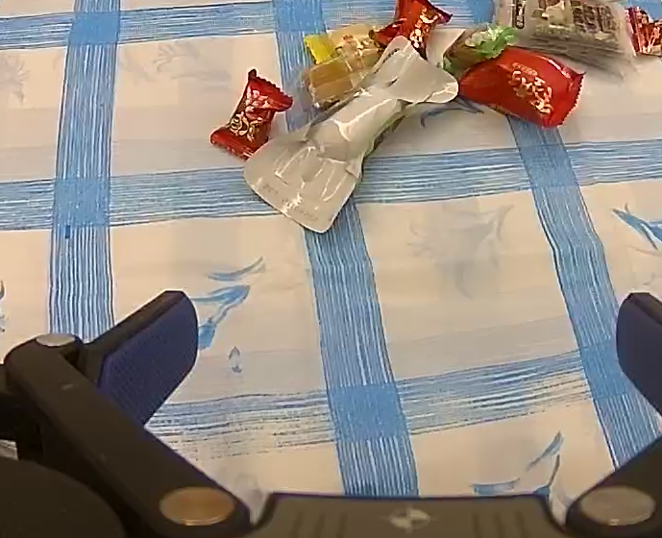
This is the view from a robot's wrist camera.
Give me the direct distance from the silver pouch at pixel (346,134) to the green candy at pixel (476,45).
3.5 in
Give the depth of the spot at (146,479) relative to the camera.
2.7 in
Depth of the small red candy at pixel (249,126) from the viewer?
13.3 in
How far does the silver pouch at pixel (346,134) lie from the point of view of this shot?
13.1 in
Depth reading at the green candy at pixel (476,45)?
14.0 in
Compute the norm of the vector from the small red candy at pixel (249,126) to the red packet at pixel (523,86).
5.5 in
